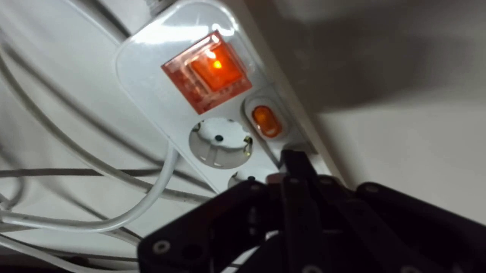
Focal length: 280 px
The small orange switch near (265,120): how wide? approx. 1.2 cm
